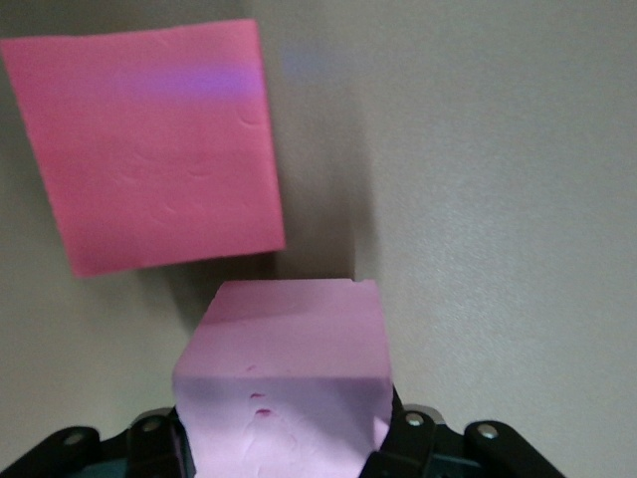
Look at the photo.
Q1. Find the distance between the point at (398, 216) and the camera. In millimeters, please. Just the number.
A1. 173

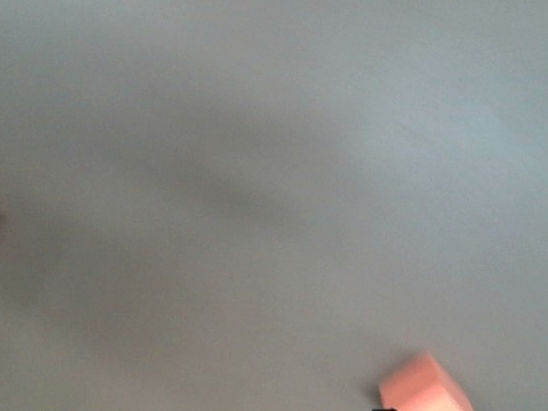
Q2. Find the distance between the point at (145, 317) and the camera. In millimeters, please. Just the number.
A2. 516

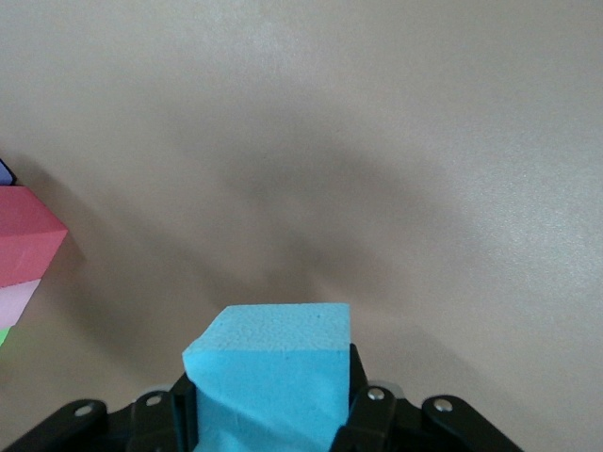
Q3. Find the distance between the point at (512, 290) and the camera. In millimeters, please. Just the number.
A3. 213

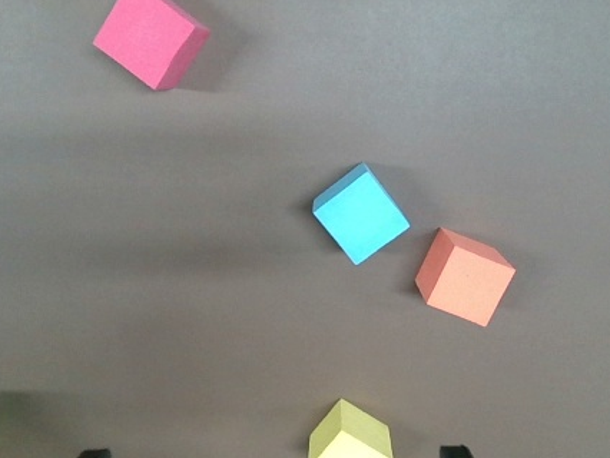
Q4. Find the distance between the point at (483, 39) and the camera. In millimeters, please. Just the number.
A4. 484

